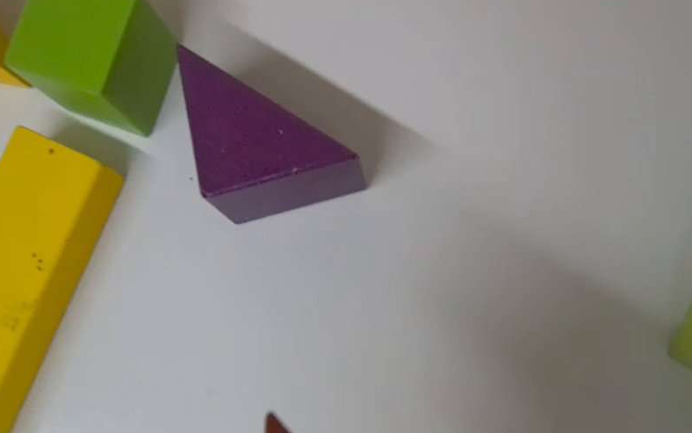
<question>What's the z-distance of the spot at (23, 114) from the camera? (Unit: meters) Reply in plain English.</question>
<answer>The distance from the camera to the spot at (23, 114) is 0.194 meters.</answer>
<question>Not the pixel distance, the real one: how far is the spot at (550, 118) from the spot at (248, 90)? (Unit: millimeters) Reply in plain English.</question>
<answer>A straight line from the spot at (550, 118) to the spot at (248, 90) would be 90 millimeters long.</answer>
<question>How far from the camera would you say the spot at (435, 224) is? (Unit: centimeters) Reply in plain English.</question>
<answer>The camera sees the spot at (435, 224) at a depth of 17.6 centimeters.</answer>
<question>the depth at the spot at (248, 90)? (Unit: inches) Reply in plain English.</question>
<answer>In this image, the depth of the spot at (248, 90) is roughly 6.3 inches.</answer>
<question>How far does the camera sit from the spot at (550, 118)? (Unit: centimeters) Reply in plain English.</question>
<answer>The camera sees the spot at (550, 118) at a depth of 18.1 centimeters.</answer>
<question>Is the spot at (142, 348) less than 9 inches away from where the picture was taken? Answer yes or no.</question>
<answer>yes</answer>
